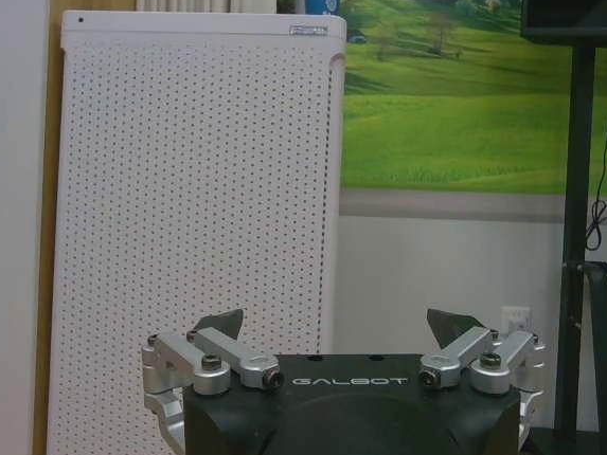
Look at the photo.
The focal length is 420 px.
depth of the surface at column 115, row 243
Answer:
80.7 cm
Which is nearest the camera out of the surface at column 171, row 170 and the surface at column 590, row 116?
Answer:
the surface at column 171, row 170
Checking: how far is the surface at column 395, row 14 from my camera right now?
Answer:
123.9 cm
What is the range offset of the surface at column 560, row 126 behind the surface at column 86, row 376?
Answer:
39.5 cm
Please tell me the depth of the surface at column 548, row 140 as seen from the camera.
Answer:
121.4 cm
